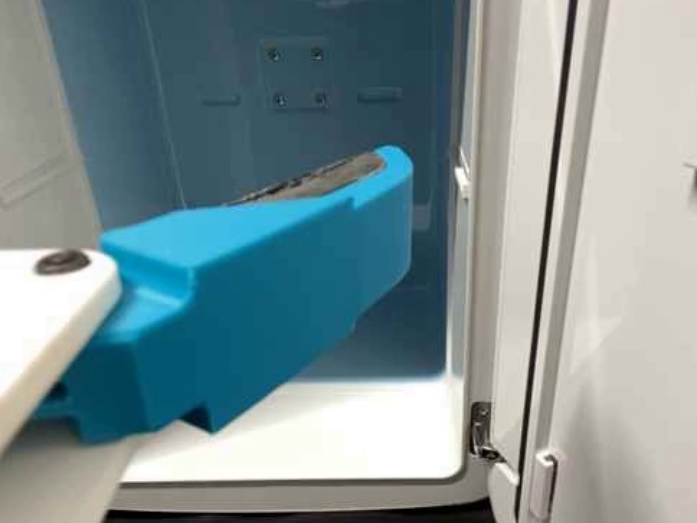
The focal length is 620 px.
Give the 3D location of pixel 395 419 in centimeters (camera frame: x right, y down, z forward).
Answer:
(2.9, 9.7, 37.8)

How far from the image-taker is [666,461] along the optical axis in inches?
7.98

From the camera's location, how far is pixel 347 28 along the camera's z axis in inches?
17.28

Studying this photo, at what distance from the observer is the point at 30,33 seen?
0.316 m

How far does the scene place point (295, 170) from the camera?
48.2cm

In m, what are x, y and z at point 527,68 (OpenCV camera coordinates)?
(0.065, -0.070, 0.230)

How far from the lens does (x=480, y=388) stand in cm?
30.9

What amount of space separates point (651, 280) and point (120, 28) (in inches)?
14.93

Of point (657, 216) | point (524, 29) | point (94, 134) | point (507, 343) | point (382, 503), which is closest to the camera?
point (657, 216)

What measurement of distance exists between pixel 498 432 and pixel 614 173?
0.497 feet

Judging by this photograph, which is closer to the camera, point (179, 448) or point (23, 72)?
point (23, 72)

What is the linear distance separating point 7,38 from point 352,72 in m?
0.219

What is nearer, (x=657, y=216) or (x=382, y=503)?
(x=657, y=216)

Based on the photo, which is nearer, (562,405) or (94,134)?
(562,405)

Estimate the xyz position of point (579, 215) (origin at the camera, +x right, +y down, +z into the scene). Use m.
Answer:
(0.082, -0.016, 0.220)

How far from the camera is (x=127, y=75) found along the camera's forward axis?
447 mm

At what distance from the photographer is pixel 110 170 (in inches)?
17.43

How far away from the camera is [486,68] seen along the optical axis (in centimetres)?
24.4

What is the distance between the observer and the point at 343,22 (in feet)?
1.436

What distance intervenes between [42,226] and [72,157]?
4.7 centimetres

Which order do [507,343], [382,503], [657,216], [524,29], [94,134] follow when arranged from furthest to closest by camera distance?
[94,134]
[382,503]
[507,343]
[524,29]
[657,216]

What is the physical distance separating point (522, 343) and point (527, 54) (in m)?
0.117

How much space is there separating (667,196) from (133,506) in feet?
1.067
